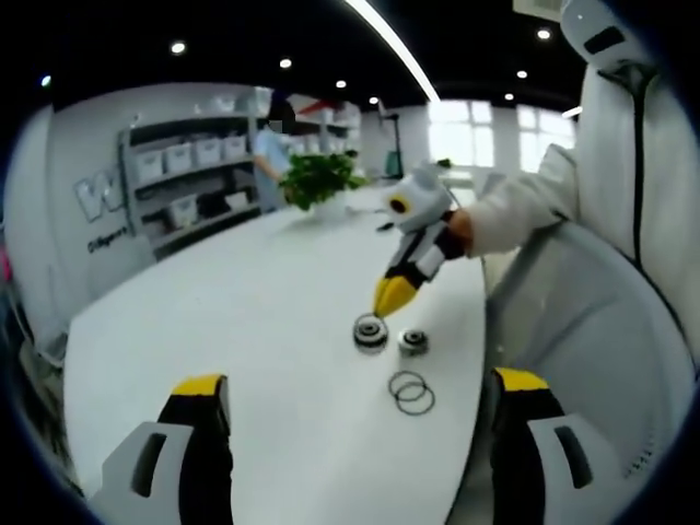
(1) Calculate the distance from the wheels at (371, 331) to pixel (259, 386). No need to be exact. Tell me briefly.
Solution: Best guess: 17 centimeters.
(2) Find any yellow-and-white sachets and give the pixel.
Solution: I can't spot any yellow-and-white sachets.
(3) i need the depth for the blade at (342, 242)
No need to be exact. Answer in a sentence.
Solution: This photo doesn't show any blade.
